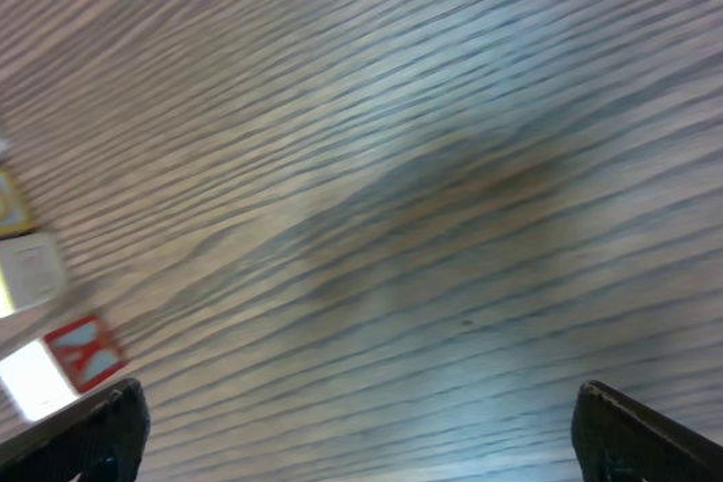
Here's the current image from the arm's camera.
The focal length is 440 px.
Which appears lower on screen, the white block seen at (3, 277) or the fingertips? the fingertips
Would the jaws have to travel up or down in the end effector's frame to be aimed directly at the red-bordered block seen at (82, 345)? down
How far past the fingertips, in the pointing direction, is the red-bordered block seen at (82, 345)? 3.3 inches
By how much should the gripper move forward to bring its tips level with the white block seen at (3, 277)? 3.2 inches
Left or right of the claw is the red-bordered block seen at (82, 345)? left
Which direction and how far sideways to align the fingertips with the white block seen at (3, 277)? left 5.7 inches
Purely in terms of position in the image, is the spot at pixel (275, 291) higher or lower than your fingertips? higher
